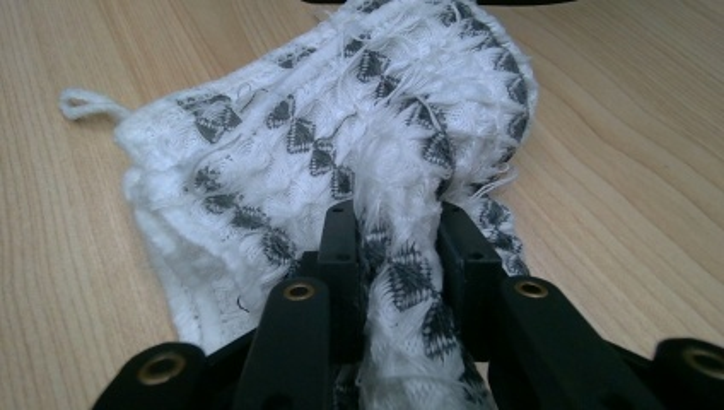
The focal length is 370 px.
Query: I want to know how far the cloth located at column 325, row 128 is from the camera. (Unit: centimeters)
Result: 10.8
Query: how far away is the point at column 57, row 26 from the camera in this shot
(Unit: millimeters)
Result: 155
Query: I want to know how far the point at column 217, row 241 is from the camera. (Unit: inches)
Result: 3.5
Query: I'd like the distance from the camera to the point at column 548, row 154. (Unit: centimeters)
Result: 13.7
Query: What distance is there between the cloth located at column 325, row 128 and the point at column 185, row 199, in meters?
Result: 0.042
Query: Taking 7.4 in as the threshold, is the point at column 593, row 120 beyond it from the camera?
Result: no
